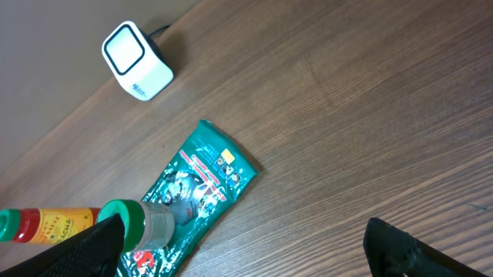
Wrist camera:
**Question:** Would packing the green pouch away shrink the tally of items right of the gripper in the camera's view?
**Answer:** no

**Question:** Suppose a hand presses on the camera-view left side of the green pouch and shoves it sideways; will the green pouch go toward the gripper or away from the gripper?
**Answer:** toward the gripper

